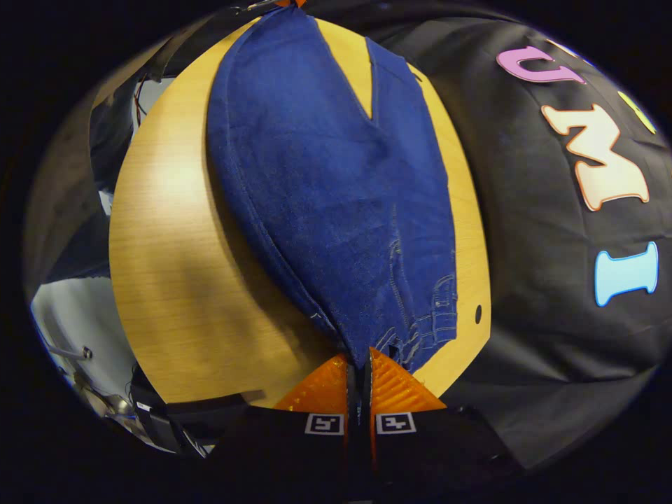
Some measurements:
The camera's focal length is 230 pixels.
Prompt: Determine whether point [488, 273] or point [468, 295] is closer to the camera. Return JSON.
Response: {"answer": "point [468, 295]"}

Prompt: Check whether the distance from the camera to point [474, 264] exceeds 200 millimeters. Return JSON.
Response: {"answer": true}

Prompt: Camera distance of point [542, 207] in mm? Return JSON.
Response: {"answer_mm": 432}

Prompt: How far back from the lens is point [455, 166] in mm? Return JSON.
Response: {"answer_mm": 523}

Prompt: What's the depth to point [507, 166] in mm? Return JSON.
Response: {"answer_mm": 502}

